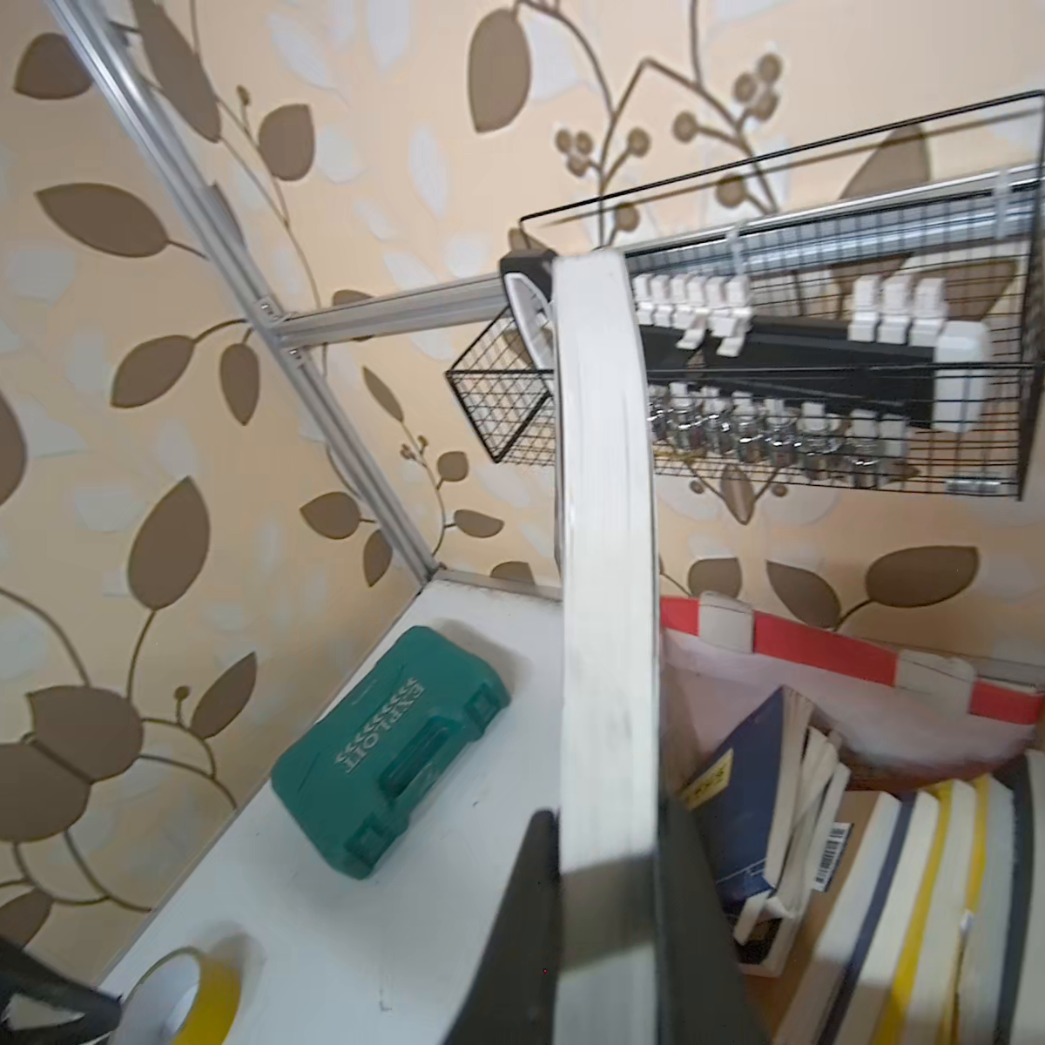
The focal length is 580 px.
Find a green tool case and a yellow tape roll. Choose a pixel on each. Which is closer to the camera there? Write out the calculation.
Green tool case: pixel (353, 778), depth ≈ 67.3 cm
Yellow tape roll: pixel (185, 995), depth ≈ 56.9 cm
Comparison: 56.9 < 67.3
Closer to the camera: yellow tape roll
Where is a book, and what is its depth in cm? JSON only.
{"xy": [869, 974], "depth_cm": 29.6}
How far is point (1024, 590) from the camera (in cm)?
52.4
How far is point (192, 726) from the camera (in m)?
0.768
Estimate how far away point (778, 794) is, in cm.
37.8
